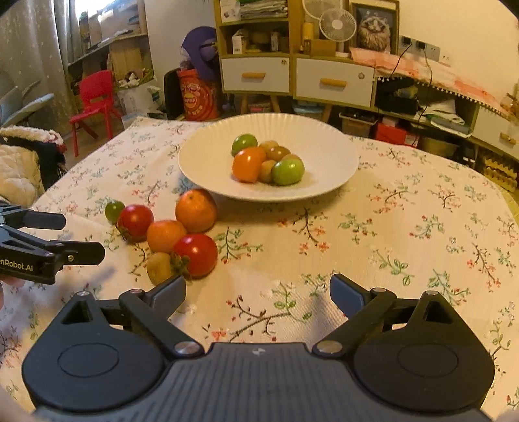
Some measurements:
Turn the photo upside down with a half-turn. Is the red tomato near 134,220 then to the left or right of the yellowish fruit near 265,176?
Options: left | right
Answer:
right
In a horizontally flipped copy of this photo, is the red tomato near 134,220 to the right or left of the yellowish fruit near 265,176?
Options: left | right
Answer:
right
